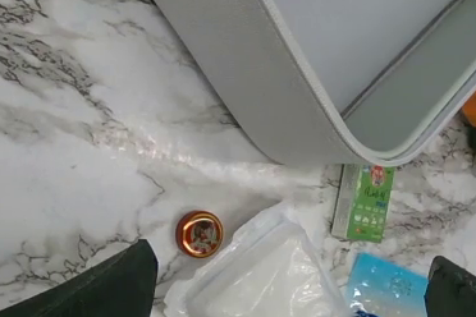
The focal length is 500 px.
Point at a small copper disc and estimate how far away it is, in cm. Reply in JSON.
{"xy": [200, 230], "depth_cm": 27.3}
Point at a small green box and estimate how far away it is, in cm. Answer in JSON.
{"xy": [361, 207], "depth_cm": 33.2}
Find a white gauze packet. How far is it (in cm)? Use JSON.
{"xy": [256, 307], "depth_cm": 27.6}
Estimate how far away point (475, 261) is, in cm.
44.6
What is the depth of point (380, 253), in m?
0.370
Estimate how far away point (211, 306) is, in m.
0.263
